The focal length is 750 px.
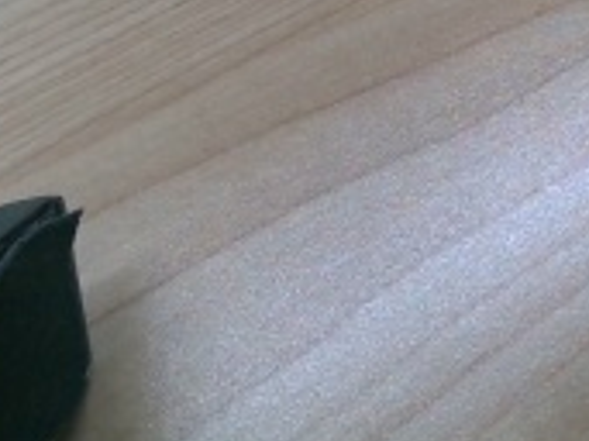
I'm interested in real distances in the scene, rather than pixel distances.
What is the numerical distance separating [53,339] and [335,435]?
3.5 centimetres

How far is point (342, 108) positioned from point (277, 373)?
0.04m

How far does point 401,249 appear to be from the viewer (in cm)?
10.2

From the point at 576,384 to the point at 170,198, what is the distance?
0.06 metres

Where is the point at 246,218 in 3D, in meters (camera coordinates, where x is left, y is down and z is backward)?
(0.006, 0.000, -0.107)

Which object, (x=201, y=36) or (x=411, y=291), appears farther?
(x=201, y=36)

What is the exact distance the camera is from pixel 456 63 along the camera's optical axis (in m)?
0.11

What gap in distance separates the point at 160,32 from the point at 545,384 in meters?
0.08

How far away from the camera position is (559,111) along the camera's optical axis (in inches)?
4.24

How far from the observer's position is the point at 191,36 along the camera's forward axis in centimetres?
12.1

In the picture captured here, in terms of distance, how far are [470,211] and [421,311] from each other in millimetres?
16

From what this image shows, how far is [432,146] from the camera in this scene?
10.8cm

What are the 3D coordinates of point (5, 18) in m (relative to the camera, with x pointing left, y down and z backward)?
(0.045, -0.032, -0.126)

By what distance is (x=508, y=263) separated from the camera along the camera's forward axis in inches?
3.90

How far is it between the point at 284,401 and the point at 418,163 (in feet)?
0.13

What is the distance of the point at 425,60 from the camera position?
0.11 meters

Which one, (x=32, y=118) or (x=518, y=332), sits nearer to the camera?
(x=518, y=332)

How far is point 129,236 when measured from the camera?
0.11 metres

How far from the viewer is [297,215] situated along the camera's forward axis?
10.6 cm

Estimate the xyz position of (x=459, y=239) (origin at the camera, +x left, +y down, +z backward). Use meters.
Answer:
(-0.023, 0.003, -0.102)
